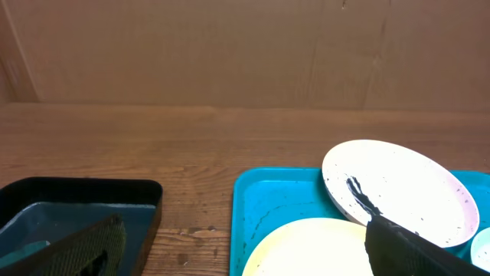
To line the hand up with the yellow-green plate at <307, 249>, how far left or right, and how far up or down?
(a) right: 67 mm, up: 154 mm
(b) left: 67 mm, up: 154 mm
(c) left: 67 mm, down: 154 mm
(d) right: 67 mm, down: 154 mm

d

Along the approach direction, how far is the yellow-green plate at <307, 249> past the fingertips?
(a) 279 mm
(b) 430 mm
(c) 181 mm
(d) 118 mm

d

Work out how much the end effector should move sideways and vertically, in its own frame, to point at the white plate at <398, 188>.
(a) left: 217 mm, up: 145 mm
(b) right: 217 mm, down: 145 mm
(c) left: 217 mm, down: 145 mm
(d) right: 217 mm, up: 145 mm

b

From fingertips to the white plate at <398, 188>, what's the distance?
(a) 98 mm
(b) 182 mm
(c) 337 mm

c

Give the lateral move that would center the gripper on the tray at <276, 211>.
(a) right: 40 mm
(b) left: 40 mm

a

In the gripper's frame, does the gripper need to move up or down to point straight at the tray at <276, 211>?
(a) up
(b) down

b

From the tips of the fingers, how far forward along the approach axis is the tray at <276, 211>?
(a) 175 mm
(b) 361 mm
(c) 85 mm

a

